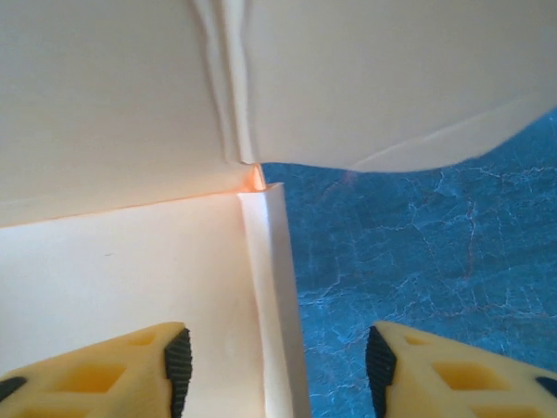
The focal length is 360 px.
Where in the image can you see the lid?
(394,66)

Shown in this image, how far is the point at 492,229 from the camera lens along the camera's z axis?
0.186m

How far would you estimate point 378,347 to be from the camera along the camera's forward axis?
8.4 centimetres

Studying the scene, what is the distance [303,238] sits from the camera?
10.53 inches

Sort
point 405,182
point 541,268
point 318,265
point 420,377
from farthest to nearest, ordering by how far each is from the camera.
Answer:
point 318,265 → point 405,182 → point 541,268 → point 420,377

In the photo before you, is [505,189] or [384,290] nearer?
[505,189]

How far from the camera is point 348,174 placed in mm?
257

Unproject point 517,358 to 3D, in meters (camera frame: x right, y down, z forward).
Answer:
(0.108, 0.068, 0.164)

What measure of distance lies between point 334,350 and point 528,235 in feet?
0.412

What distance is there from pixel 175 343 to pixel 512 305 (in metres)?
0.162

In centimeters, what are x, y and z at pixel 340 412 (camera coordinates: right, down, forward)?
(3.6, 11.8, 21.1)

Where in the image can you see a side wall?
(275,298)

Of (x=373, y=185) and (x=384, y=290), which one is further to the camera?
(x=373, y=185)

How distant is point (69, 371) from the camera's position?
67 mm

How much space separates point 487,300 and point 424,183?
0.073m

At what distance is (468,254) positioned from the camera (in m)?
0.190

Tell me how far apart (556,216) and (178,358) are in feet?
0.586

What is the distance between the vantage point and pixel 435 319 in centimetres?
19.2

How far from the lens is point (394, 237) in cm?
22.0
